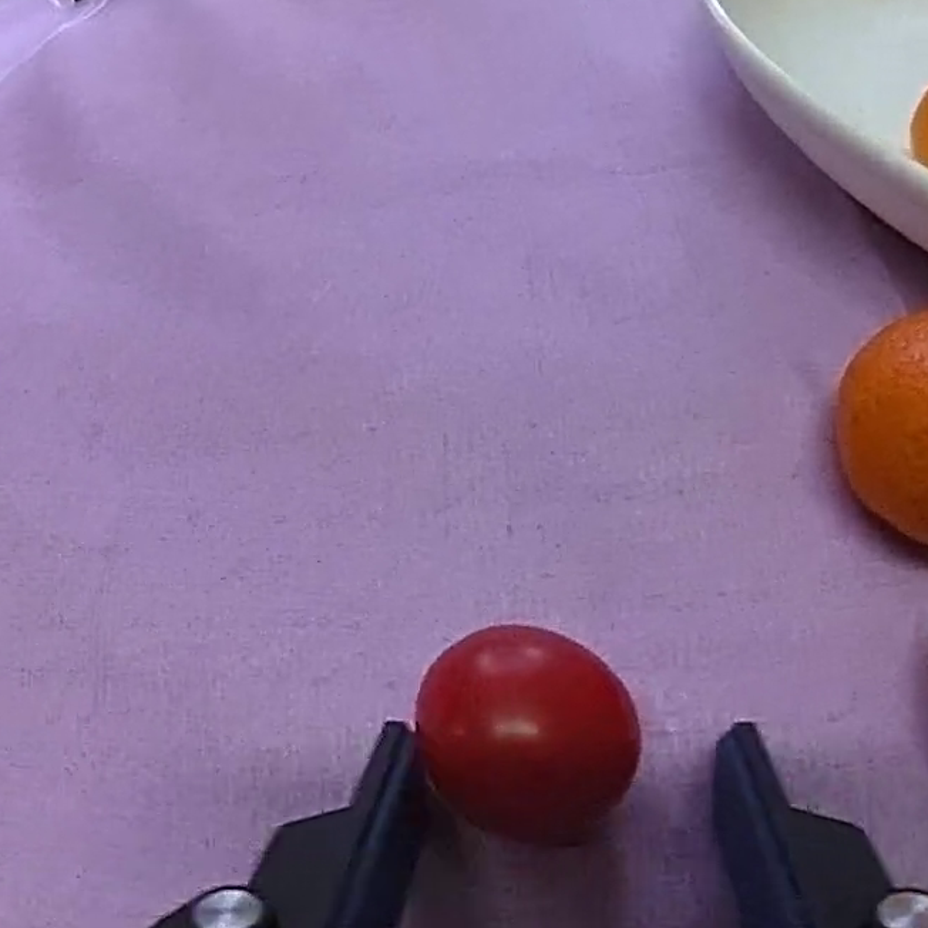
### Would the NumPy slice img[:, img.shape[1] // 2:] include the part of the plate @ x=809, y=26? Return JSON.
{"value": "yes"}

### Suppose a toy car drives from the plate @ x=809, y=26 straight to the photo's right side. Does it have to cross the middle of the photo? Return JSON.
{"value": "no"}

